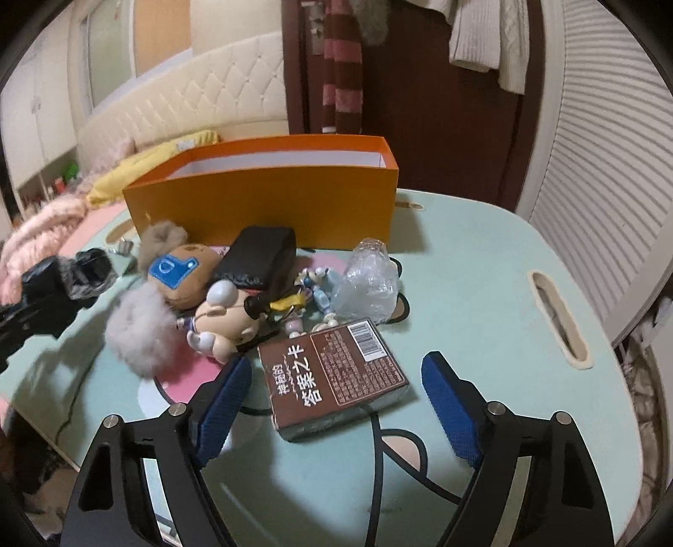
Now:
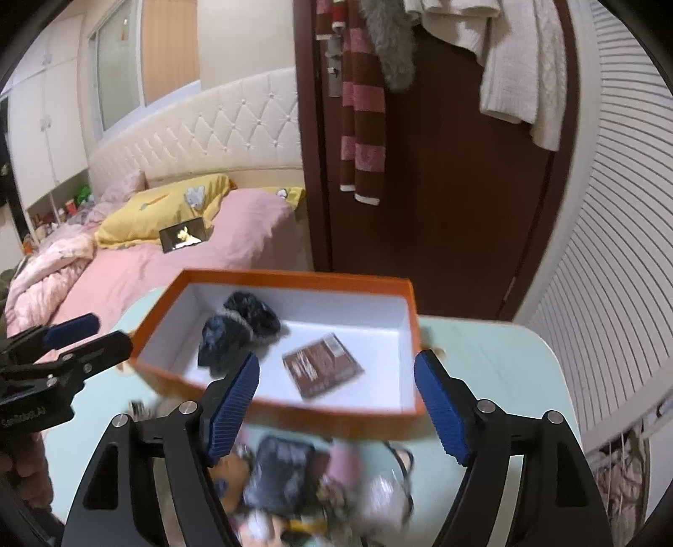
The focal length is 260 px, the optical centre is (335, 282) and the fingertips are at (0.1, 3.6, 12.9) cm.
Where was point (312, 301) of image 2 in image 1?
[295, 159]
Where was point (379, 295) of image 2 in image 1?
[355, 151]
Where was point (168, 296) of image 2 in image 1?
[168, 167]
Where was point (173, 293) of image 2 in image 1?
[173, 165]
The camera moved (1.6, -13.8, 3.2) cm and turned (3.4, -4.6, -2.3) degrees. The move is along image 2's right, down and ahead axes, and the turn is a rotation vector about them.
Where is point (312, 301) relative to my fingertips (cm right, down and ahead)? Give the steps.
In image 1: (295, 159)
Lens distortion: small
Corrected for the turn = (295, 159) rotated by (-3.4, 4.6, 2.3) degrees = (321, 177)
Parallax in y = 177 - 301 = -124 px
Pixels from centre = 177 - 282 = -105 px
Depth = (focal length * move down - pixels from centre * move ahead) / parallax = (260 * (-13.8) - (-105) * 3.2) / (-124) = (-3588 - (-336)) / (-124) = -3252 / (-124) = 26.2 cm
Right of the camera = (x - centre x) * depth / focal length = (312 - 335) * 26.2 / 260 = -2.3 cm
Down from the camera = (y - centre y) * depth / focal length = (301 - 282) * 26.2 / 260 = 1.9 cm
Offset = (right, down, depth) - fingertips = (-2.3, 1.9, 26.2) - (0.1, 3.6, 12.9) = (-2.4, -1.7, 13.3) cm
If I closed now, would that point be between the fingertips? no
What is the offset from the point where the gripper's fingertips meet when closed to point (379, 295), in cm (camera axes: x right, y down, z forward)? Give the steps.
In image 1: (355, 151)
Lens distortion: too large to triangulate
Estimated depth: about 25.2 cm
Right of the camera = (x - centre x) * depth / focal length = (379 - 335) * 25.2 / 260 = 4.3 cm
Down from the camera = (y - centre y) * depth / focal length = (295 - 282) * 25.2 / 260 = 1.3 cm
Offset = (right, down, depth) - fingertips = (4.3, 1.3, 25.2) - (0.1, 3.6, 12.9) = (4.2, -2.3, 12.3) cm
If I closed now, would that point be between the fingertips? no
